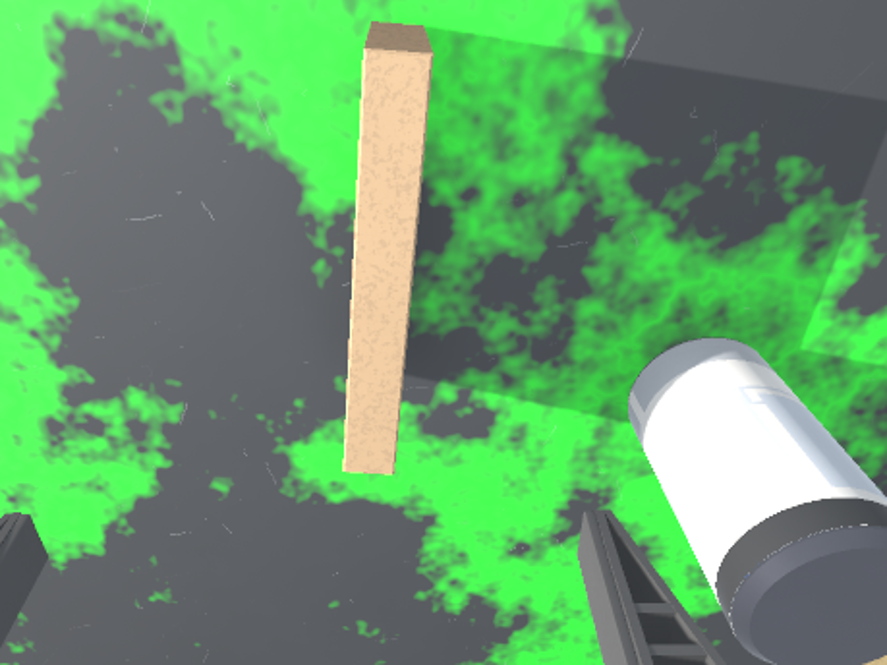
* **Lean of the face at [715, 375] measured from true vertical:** 0 degrees
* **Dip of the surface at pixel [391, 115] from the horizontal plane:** 0 degrees
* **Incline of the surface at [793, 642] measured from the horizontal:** 0 degrees
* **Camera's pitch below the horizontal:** 60 degrees
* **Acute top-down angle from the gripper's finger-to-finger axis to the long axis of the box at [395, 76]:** 84 degrees
